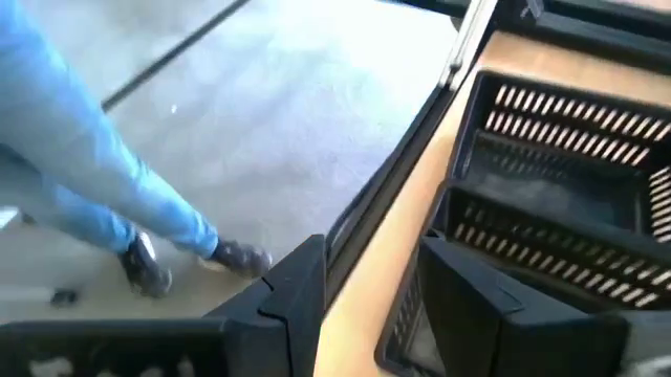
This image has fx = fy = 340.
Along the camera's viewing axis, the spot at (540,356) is 5 cm out.
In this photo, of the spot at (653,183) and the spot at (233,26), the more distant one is the spot at (233,26).
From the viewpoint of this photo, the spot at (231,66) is 151 cm away.
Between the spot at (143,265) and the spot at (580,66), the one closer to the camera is the spot at (580,66).
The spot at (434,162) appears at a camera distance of 27 cm.
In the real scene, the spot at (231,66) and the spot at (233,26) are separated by 31 cm, point to point.
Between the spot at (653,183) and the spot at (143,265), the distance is 101 cm.
